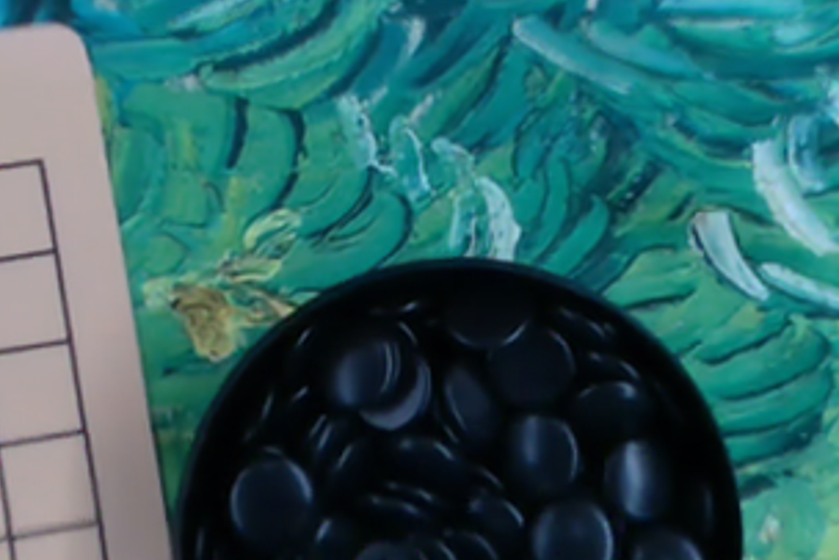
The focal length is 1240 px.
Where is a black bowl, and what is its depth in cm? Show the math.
Pixel: (462, 445)
Opposite edges: (197, 442), (727, 460)
Apparent size = √((727 - 197)² + (460 - 442)²) = 530 px
True size ≈ 12.3 cm
Distance from the camera = focal length · true size / apparent size = 1240 · 12.3 / 530 = 28.8 cm
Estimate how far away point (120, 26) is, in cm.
32.9
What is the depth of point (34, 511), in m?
0.325
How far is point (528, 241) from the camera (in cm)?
33.3
